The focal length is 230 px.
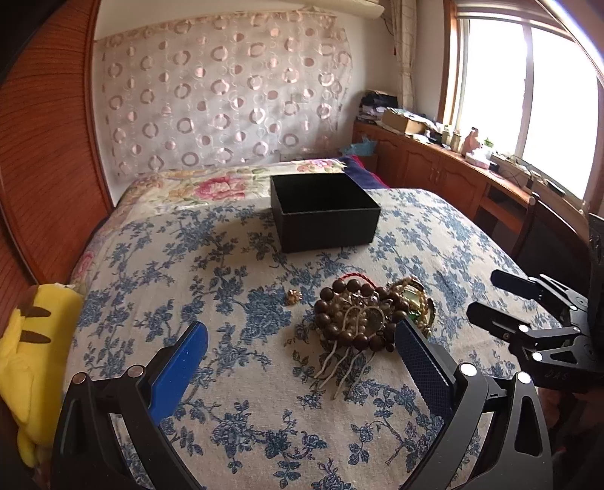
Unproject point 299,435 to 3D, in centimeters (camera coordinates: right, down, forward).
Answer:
(-0.2, 13.2, 13.4)

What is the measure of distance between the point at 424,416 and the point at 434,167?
159.4 centimetres

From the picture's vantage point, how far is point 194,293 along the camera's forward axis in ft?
0.769

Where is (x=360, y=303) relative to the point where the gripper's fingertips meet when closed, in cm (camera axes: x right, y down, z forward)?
(5.4, 0.8, 7.5)

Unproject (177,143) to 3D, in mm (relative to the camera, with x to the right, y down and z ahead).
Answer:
(-1079, -993, 1642)

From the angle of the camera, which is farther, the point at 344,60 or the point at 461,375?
the point at 344,60

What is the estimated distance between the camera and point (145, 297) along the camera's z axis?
0.727 feet

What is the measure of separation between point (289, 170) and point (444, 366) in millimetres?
1358

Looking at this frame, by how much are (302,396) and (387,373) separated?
0.249 ft

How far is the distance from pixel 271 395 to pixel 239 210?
0.962 feet

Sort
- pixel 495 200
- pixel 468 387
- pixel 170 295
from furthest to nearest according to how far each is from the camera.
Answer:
pixel 495 200 > pixel 170 295 > pixel 468 387

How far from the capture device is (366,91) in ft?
5.947

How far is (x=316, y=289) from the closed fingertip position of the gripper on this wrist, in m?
0.119

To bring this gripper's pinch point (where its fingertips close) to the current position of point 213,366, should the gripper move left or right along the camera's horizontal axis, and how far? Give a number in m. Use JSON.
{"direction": "left", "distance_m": 0.076}

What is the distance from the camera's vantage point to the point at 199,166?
1.853 m

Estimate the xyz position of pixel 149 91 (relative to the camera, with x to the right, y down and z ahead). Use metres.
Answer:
(-1.263, -1.379, 1.239)

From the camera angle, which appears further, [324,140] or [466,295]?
[324,140]

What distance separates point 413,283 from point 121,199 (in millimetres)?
1379

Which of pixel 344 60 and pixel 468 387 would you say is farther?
pixel 344 60

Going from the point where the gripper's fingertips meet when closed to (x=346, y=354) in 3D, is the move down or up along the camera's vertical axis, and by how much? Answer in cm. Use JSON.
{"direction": "down", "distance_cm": 4.8}

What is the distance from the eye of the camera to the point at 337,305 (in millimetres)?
209

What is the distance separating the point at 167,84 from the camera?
1.271 meters

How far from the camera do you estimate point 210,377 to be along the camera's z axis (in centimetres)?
16.6

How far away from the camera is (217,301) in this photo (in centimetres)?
22.8

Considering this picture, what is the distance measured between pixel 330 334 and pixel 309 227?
131 mm

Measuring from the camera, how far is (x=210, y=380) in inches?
6.43

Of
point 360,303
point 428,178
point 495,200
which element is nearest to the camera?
point 360,303
